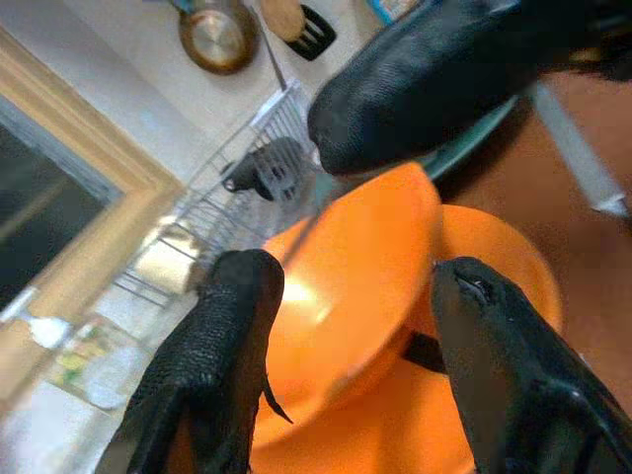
(1) Report the depth value at the spot at (514, 163).
Solution: 28.7 cm.
(2) From the spot at (83, 271), how far is the spot at (580, 109)?
Solution: 61.2 cm.
(3) How far off is the spot at (83, 271) from whoever took this picture?
Solution: 56.7 cm.
(4) For my depth test, please say which of the spot at (541, 402) and the spot at (257, 207) is the farther object.
Solution: The spot at (257, 207).
(5) How far is the spot at (580, 109) from where the picture was taken?
Solution: 27.9 cm.
